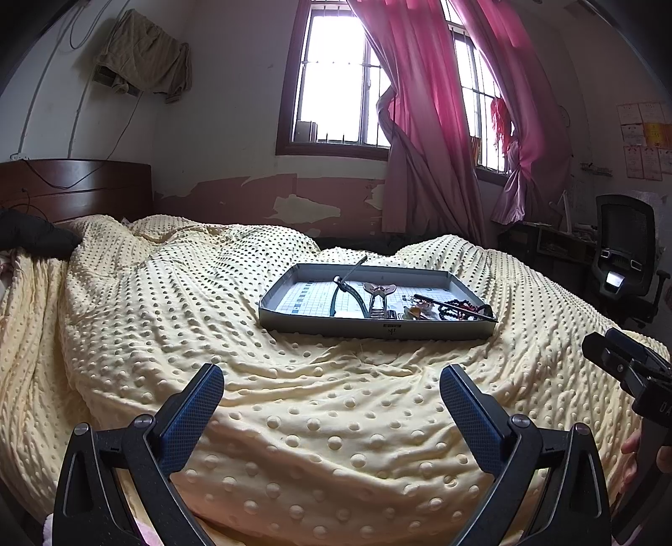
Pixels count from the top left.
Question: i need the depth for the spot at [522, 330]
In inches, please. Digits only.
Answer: 12.8

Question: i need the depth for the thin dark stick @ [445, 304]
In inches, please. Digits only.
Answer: 15.3

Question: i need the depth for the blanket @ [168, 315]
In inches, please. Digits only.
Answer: 11.6

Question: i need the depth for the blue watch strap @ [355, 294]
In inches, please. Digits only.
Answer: 13.6

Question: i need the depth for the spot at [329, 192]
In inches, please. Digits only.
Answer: 53.9

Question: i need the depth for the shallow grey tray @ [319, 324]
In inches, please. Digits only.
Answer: 13.1

